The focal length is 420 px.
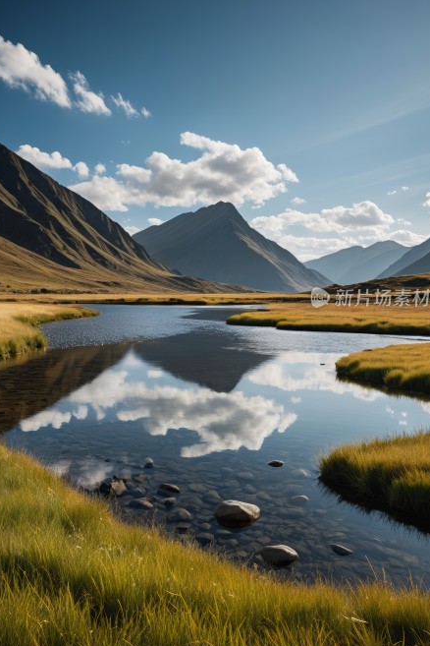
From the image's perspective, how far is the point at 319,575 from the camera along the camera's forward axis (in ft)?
26.0

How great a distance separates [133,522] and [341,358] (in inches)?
1151

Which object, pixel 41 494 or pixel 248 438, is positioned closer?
pixel 41 494

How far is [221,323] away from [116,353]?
3736 centimetres

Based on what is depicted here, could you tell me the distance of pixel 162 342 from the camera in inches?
1954

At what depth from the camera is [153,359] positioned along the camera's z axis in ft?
124

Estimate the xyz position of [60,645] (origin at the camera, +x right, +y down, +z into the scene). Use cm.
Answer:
(-130, 269, 368)

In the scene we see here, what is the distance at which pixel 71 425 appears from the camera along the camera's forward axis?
17991 mm

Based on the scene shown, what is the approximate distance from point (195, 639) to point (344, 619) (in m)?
1.93

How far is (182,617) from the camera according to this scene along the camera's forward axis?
4.17m

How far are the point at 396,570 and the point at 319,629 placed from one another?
4814mm

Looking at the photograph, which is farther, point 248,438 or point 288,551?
point 248,438

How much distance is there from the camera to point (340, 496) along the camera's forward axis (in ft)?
39.5

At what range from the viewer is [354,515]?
1088cm

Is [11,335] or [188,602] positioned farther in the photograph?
[11,335]

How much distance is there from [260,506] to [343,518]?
6.56ft

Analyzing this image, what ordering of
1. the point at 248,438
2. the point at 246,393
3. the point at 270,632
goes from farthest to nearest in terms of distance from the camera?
the point at 246,393, the point at 248,438, the point at 270,632

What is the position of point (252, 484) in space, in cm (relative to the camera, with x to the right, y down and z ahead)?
(108, 464, 1256)

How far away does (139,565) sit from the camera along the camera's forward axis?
535cm

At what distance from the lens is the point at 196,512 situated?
34.5 ft

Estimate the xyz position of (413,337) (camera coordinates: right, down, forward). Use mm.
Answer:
(25106, 1910, 54665)

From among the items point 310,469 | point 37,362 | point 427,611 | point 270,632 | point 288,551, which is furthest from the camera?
point 37,362

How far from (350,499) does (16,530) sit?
868cm
